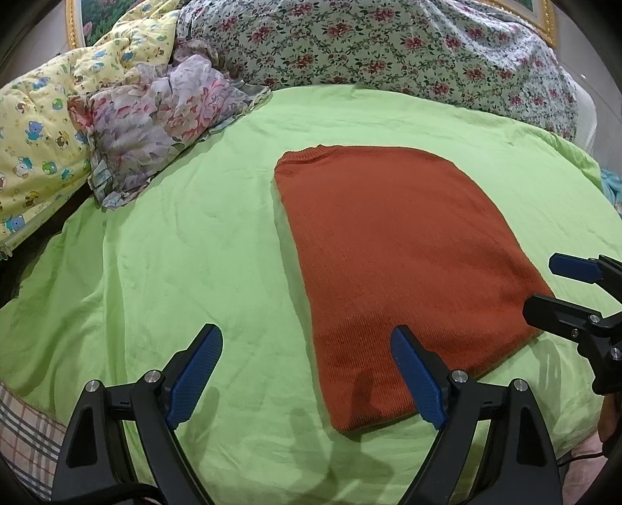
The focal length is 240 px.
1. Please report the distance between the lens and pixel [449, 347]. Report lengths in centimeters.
14.2 centimeters.
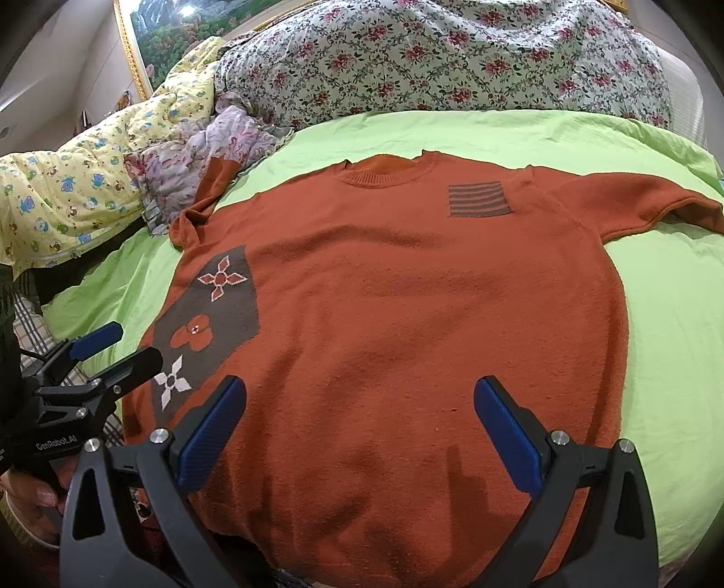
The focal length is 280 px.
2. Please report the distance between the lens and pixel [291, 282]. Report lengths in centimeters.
24.2 centimeters.
